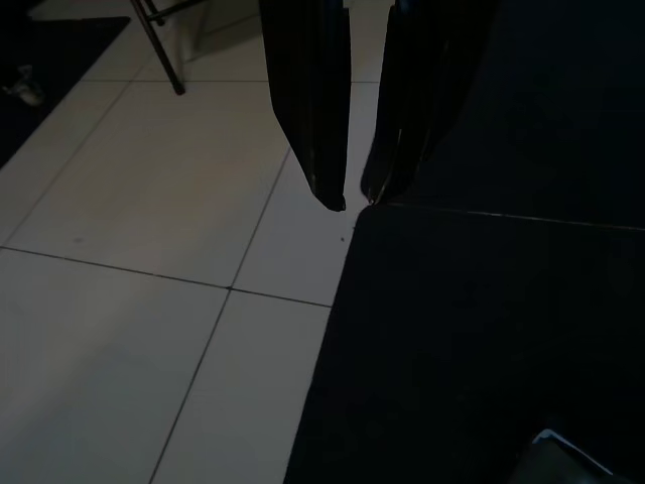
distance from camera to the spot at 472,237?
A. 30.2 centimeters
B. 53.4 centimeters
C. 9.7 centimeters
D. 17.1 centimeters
B.

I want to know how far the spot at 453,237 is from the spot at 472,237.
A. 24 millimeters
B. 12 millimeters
A.

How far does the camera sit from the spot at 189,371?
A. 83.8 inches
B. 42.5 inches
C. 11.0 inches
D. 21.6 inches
D.

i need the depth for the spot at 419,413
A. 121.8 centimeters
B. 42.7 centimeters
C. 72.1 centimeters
B.

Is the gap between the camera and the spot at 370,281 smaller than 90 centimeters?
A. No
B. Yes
B.

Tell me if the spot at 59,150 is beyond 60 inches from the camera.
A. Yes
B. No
B.

